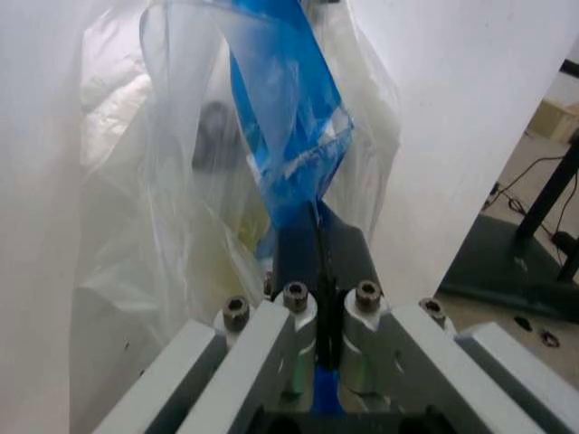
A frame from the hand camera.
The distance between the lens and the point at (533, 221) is 47 in.
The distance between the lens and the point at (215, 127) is 10 in.
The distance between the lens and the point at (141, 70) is 8 in.
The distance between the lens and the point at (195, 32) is 9 in.
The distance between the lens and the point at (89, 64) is 8 in.
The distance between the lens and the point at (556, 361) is 36 in.
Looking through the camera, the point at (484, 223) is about 50 in away.
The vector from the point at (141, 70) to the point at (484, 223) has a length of 56 in.
